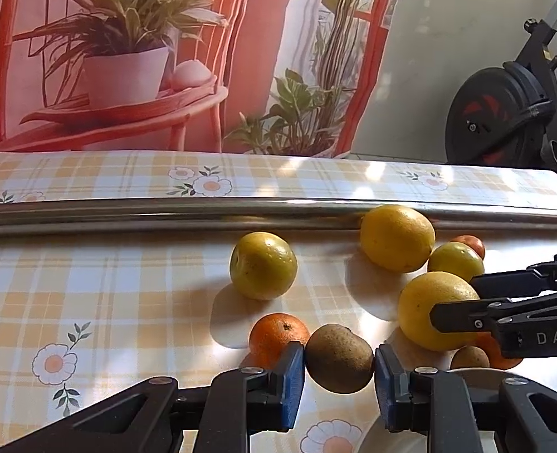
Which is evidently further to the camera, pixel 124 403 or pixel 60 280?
pixel 60 280

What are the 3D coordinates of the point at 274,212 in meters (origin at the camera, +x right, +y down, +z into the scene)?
(-0.004, -0.012, 0.345)

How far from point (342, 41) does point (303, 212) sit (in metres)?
0.68

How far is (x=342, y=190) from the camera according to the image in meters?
0.44

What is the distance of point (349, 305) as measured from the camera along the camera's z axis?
304 mm

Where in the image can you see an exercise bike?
[540,100]

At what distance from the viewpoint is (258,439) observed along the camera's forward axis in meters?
0.21

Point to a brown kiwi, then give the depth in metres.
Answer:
(338, 359), 0.137 metres

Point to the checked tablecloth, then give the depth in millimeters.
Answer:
(11,289), 262 millimeters

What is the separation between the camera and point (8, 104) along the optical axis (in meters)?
0.46

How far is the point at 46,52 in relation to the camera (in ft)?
1.49

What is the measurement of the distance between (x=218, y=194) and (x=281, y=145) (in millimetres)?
569

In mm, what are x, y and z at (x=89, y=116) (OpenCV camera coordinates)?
(-283, -163, 559)

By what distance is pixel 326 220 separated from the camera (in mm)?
356

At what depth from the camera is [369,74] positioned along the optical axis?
1022 millimetres

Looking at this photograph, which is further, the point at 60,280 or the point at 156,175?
the point at 156,175

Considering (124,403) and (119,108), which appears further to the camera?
(119,108)

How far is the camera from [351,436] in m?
0.22

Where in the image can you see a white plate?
(384, 439)

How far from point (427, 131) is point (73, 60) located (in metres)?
1.40

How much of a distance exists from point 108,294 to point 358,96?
923mm
